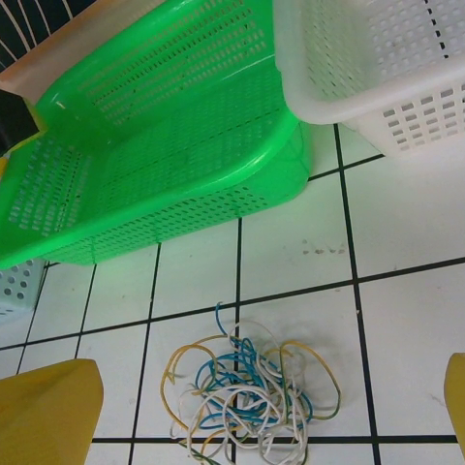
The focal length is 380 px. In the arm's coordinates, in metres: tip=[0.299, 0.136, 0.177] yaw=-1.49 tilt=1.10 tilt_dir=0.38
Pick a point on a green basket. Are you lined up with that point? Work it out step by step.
Green basket: pixel (172, 139)
Where the gripper would land if it went straight down: (417, 428)
Gap right in the image ≈ -0.208 m
Gap up in the image ≈ 0.321 m
Image right, in the arm's axes = (cos(yaw), sin(yaw)) = (cos(-1.49), sin(-1.49)) = (0.081, -0.997)
Image up, in the arm's axes = (-sin(yaw), cos(yaw)) = (0.997, 0.081)
Move = gap right × image right + gap up × image up = -0.208 × (0.081, -0.997) + 0.321 × (0.997, 0.081) = (0.303, 0.233) m
Goal = tip + move = (0.299, 0.136) + (0.303, 0.233) = (0.602, 0.369) m
Distance to move = √(0.303² + 0.233²) = 0.382 m
Lined up (within 0.02 m)? 0.382 ≥ 0.02, so no
